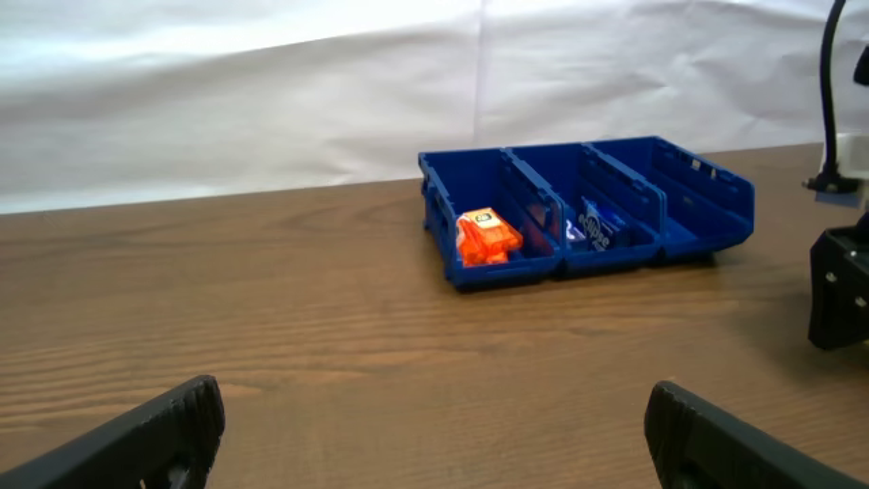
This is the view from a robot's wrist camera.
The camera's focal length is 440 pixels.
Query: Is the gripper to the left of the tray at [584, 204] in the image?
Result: yes
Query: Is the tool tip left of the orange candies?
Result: yes
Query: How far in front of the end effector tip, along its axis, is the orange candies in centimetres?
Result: 30.4 centimeters
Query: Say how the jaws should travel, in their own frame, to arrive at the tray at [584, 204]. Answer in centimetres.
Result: right 15.0 centimeters; down 10.2 centimeters; forward 39.2 centimeters
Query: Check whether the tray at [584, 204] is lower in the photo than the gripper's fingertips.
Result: no
